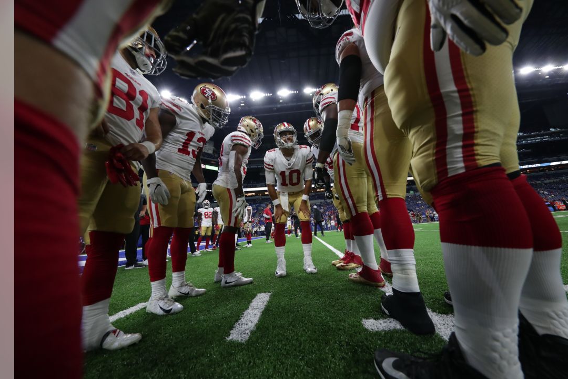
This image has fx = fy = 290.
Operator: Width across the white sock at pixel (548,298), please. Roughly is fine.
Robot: 10 centimetres
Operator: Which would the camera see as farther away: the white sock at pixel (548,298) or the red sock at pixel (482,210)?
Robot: The white sock
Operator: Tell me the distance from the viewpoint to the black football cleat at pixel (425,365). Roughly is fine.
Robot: 64 centimetres
